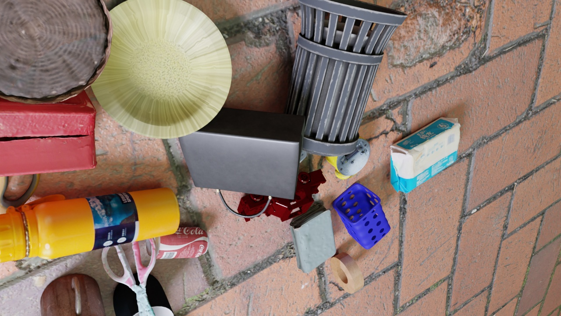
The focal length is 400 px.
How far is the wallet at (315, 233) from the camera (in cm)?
87.2
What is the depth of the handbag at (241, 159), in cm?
64.5
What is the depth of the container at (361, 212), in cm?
90.3
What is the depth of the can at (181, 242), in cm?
69.3
